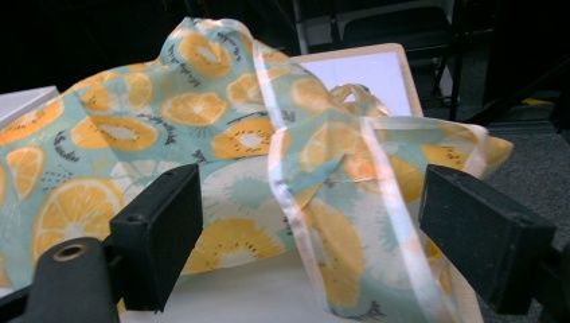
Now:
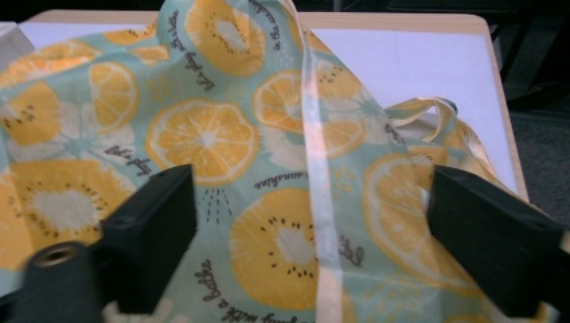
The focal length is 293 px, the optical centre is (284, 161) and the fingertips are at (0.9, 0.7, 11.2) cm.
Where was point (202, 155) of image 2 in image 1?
[194, 116]
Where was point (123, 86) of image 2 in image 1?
[144, 83]
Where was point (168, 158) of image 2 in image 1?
[174, 117]
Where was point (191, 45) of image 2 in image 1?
[183, 59]
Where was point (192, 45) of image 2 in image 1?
[183, 59]
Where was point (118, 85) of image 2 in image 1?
[141, 82]
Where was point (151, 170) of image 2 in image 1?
[163, 121]
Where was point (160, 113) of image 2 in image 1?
[167, 99]
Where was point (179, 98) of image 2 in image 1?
[178, 91]
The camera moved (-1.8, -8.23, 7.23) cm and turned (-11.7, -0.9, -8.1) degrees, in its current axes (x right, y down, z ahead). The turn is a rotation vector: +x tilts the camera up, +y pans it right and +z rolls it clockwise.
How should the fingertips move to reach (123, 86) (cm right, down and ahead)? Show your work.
Same point in image 1: (144, 83)
Lens distortion: small
Corrected for the turn = (144, 83) rotated by (11.7, 0.9, 8.1) degrees = (155, -6)
Parallax in y = -6 - 86 = -92 px
Pixels from centre = -6 - 161 = -167 px
Depth = (focal length * move down - pixels from centre * move ahead) / parallax = (293 * (-8.23) - (-167) * 7.23) / (-92) = (-2411.39 - (-1207.41)) / (-92) = -1203.98 / (-92) = 13.1 cm
Right of the camera = (x - centre x) * depth / focal length = (123 - 284) * 13.1 / 293 = -7.2 cm
Down from the camera = (y - centre y) * depth / focal length = (86 - 161) * 13.1 / 293 = -3.4 cm
Offset = (right, down, depth) - fingertips = (-7.2, -3.4, 13.1) - (0.9, 0.7, 11.2) = (-8.1, -4.1, 1.9) cm
Between the fingers? no
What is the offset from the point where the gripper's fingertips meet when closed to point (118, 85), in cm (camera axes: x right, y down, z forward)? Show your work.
Same point in image 1: (141, 82)
Lens distortion: small
Corrected for the turn = (141, 82) rotated by (11.7, 0.9, 8.1) degrees = (152, -7)
Parallax in y = -7 - 85 = -92 px
Pixels from centre = -7 - 161 = -168 px
Depth = (focal length * move down - pixels from centre * move ahead) / parallax = (293 * (-8.23) - (-168) * 7.23) / (-92) = (-2411.39 - (-1214.64)) / (-92) = -1196.75 / (-92) = 13.0 cm
Right of the camera = (x - centre x) * depth / focal length = (118 - 284) * 13.0 / 293 = -7.4 cm
Down from the camera = (y - centre y) * depth / focal length = (85 - 161) * 13.0 / 293 = -3.4 cm
Offset = (right, down, depth) - fingertips = (-7.4, -3.4, 13.0) - (0.9, 0.7, 11.2) = (-8.3, -4.1, 1.8) cm
Between the fingers? no
